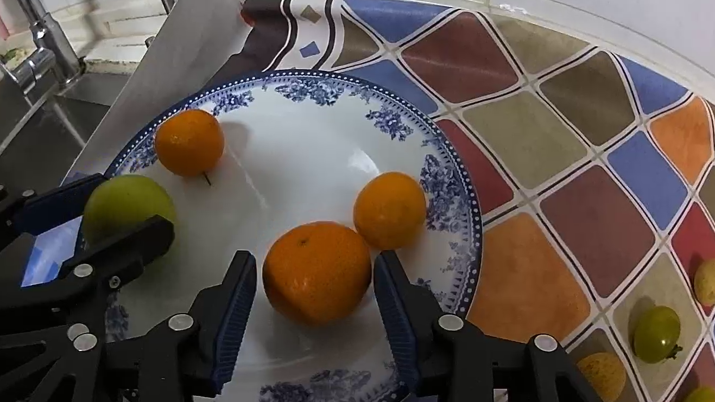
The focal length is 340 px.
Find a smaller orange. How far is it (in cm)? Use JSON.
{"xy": [389, 211], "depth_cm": 13.2}
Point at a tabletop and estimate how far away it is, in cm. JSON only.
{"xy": [582, 197], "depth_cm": 14.6}
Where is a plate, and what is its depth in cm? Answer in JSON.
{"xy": [457, 186], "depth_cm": 15.2}
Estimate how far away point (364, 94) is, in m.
0.20
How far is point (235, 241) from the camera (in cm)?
16.1
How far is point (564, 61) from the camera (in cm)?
17.9
